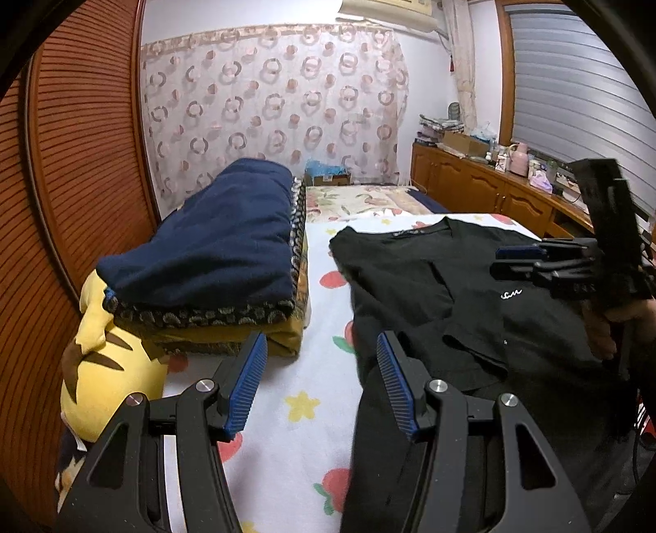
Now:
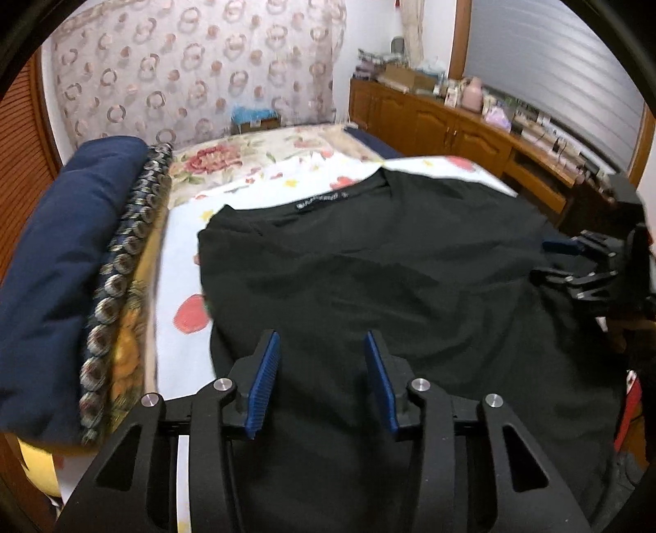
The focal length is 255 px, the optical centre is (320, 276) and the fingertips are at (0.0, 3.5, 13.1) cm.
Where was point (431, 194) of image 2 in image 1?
[480, 236]
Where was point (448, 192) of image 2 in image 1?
[491, 236]
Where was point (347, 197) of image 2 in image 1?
[424, 233]
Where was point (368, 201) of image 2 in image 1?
[437, 237]
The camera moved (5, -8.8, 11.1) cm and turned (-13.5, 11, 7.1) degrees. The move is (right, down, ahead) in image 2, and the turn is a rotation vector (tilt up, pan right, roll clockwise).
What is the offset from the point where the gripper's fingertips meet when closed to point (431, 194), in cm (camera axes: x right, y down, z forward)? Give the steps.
Same point in image 1: (480, 236)
Lens distortion: too large to triangulate
Estimated depth: about 26.9 cm
Right of the camera: about 13.2 cm
Down from the camera: about -9.6 cm
Offset = (right, down, depth) - fingertips = (13.2, -9.6, 26.9) - (0.0, 3.5, 13.1) = (13.2, -13.1, 13.8) cm
If I closed now, would that point be between the fingertips? no
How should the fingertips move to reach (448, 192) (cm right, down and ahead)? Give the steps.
Same point in image 1: (491, 236)
Lens distortion: too large to triangulate
Estimated depth: about 27.4 cm
Right of the camera: about 15.9 cm
Down from the camera: about -10.4 cm
Offset = (right, down, depth) - fingertips = (15.9, -10.4, 27.4) - (0.0, 3.5, 13.1) = (15.9, -13.9, 14.3) cm
If I closed now, would that point be between the fingertips? no
